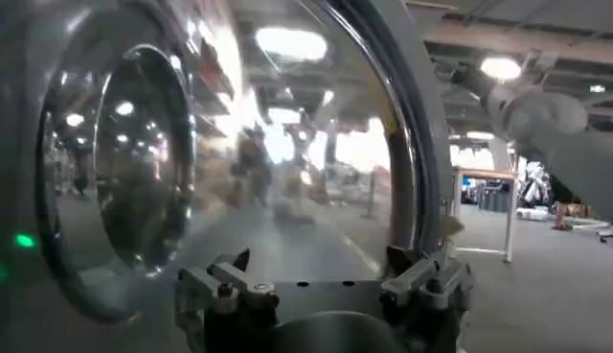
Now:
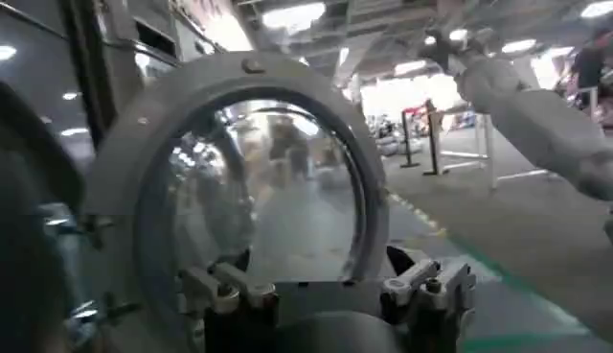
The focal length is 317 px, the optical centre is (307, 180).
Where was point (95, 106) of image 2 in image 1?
out of view
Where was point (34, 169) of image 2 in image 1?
out of view
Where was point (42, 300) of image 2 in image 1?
out of view
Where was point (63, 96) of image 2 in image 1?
out of view
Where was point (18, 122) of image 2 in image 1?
out of view
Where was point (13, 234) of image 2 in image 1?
out of view
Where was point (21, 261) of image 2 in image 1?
out of view
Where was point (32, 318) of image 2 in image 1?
out of view
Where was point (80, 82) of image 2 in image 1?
out of view
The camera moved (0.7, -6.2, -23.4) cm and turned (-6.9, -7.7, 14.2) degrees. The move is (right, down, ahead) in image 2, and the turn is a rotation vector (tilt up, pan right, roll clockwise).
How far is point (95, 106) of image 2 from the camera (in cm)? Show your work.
Match in image 1: out of view, so can't triangulate
Estimated depth ≈ 45.8 cm
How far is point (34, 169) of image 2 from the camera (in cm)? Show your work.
Match in image 1: out of view, so can't triangulate
Estimated depth ≈ 34.2 cm
